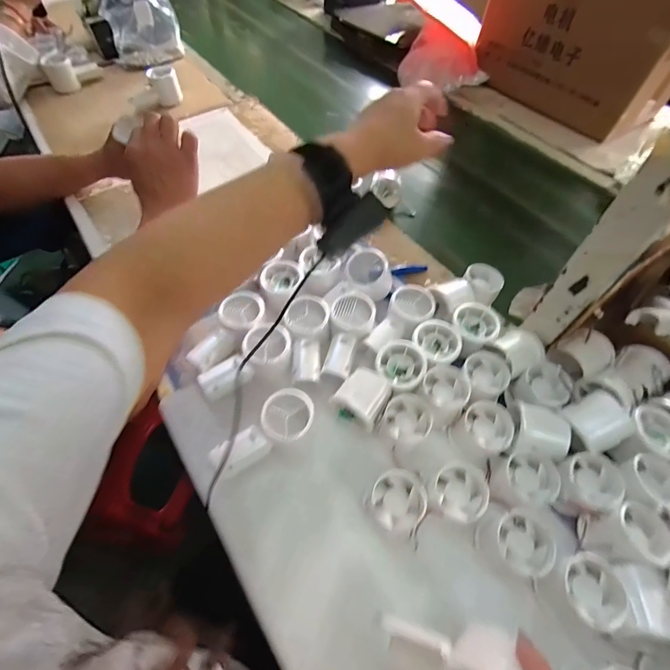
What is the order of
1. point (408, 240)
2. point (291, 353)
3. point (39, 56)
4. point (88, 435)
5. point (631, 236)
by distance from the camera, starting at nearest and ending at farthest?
1. point (88, 435)
2. point (631, 236)
3. point (291, 353)
4. point (408, 240)
5. point (39, 56)

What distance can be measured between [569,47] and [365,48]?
0.49 metres

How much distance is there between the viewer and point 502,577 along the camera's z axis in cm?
34.1

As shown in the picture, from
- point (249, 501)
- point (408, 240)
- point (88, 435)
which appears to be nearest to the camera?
point (88, 435)

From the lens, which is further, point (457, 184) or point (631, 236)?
point (457, 184)

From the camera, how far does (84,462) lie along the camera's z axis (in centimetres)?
20.5

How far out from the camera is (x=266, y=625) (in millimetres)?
327

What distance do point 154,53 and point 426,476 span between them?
1.12m

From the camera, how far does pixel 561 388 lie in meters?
0.41

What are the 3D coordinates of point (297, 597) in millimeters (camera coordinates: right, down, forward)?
(-36, 247, 339)

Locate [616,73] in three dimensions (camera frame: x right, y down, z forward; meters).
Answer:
(0.537, -0.497, 0.685)

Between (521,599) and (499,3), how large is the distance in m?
1.09

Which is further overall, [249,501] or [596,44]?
[596,44]

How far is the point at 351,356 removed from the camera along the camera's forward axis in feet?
1.43

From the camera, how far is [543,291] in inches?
15.81

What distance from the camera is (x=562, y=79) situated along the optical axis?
76.5 cm

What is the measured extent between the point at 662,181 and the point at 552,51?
2.375 feet

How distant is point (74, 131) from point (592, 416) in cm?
100.1

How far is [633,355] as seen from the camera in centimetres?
43.3

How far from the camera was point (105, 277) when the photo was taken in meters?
0.24

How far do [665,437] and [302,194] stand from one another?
1.447 ft

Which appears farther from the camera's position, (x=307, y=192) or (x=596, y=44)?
(x=596, y=44)

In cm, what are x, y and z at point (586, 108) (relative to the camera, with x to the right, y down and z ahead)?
(52.5, -47.2, 75.2)
